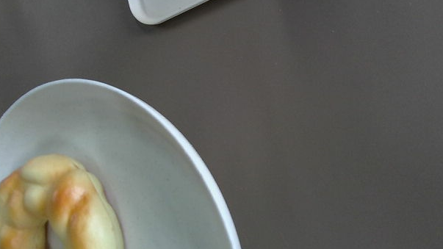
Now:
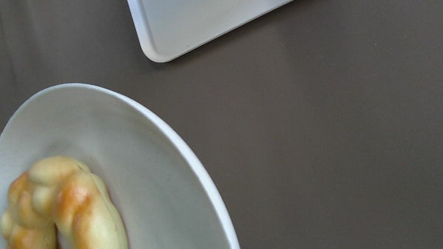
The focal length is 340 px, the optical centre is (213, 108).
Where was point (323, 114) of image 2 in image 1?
[319, 82]
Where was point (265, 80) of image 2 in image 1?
[260, 45]
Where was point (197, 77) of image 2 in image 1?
[188, 41]
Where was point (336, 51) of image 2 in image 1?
[336, 15]
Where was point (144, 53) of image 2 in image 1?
[132, 13]
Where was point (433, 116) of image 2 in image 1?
[434, 87]
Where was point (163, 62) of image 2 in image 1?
[153, 24]
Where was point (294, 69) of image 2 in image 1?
[291, 34]
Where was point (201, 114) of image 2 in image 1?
[191, 81]
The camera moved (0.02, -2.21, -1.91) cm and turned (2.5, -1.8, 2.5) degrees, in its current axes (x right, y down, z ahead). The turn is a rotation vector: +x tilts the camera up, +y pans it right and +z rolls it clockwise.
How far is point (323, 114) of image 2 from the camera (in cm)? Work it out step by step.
Same point in image 1: (319, 82)
Lens distortion: small
Corrected for the turn = (319, 82) rotated by (-2.5, 1.8, -2.5) degrees = (330, 92)
Shift in y = 92 - 114 = -22 px
Pixels from centre = 92 - 108 = -16 px
Depth = (focal length * move down - pixels from centre * move ahead) / shift = (340 * (-2.21) - (-16) * (-1.91)) / (-22) = (-751.4 - 30.56) / (-22) = -781.96 / (-22) = 35.5 cm
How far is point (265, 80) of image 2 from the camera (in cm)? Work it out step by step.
Same point in image 1: (260, 45)
Lens distortion: small
Corrected for the turn = (260, 45) rotated by (-2.5, 1.8, -2.5) degrees = (268, 58)
Shift in y = 58 - 80 = -22 px
Pixels from centre = 58 - 108 = -50 px
Depth = (focal length * move down - pixels from centre * move ahead) / shift = (340 * (-2.21) - (-50) * (-1.91)) / (-22) = (-751.4 - 95.5) / (-22) = -846.9 / (-22) = 38.5 cm
